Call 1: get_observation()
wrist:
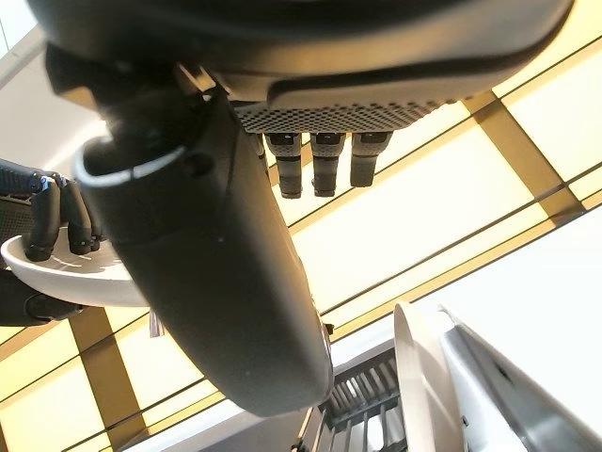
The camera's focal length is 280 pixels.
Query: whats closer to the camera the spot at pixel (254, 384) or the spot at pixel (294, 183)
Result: the spot at pixel (254, 384)
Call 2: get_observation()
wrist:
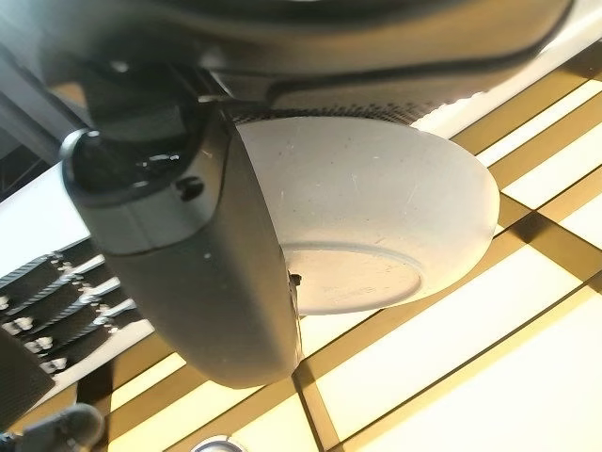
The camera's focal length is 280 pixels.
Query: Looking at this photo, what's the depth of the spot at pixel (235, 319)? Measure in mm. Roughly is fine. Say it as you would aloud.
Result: seventy millimetres
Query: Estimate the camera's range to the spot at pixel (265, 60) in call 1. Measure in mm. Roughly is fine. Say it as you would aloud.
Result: fifty millimetres
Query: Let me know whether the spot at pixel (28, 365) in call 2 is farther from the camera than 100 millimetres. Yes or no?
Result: yes
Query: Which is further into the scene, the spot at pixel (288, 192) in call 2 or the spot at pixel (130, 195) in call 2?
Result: the spot at pixel (288, 192) in call 2
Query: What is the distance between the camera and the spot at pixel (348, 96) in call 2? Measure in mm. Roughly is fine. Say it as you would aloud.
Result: seventy millimetres
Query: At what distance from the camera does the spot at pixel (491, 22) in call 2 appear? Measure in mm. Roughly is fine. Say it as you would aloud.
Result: fifty-one millimetres
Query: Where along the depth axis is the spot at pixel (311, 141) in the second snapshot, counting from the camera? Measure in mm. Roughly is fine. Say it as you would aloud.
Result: eighty-seven millimetres
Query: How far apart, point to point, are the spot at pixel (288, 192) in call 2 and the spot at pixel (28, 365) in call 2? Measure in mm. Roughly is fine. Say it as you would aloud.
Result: one hundred ninety-five millimetres
